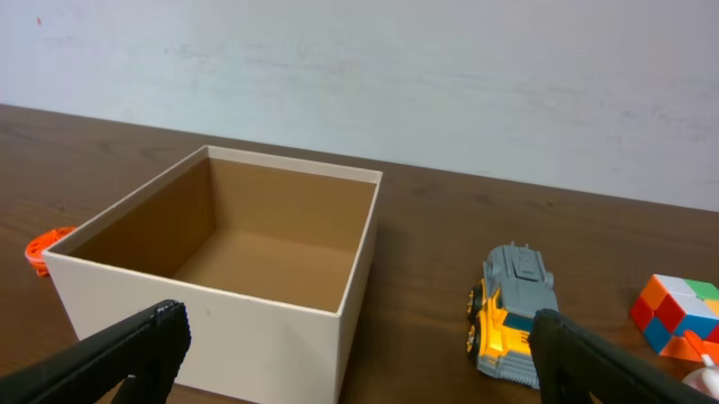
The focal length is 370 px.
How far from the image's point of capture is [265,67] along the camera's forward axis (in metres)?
0.581

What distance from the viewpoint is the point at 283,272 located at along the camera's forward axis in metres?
0.365

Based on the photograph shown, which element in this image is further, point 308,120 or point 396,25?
point 308,120

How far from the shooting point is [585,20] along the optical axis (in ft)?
1.523

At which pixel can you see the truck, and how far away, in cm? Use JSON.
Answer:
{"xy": [511, 303], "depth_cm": 26.1}

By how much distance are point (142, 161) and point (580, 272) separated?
60.8 cm

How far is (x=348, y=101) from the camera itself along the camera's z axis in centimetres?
58.1

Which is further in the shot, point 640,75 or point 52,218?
point 640,75

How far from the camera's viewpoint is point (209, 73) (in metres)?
0.607

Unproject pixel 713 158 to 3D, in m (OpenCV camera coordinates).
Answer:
(0.506, -0.059, 0.512)

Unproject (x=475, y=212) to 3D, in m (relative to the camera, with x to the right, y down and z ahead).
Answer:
(0.162, 0.017, 0.494)

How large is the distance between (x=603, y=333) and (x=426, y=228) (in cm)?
20.5

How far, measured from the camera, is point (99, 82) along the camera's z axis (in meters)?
0.659

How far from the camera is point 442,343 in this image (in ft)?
0.992

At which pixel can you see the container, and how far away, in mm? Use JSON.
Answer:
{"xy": [203, 327], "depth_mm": 212}

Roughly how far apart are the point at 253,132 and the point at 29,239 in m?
0.351

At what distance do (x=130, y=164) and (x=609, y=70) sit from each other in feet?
2.254

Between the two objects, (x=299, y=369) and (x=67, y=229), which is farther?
(x=67, y=229)

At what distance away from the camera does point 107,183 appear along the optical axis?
1.592ft
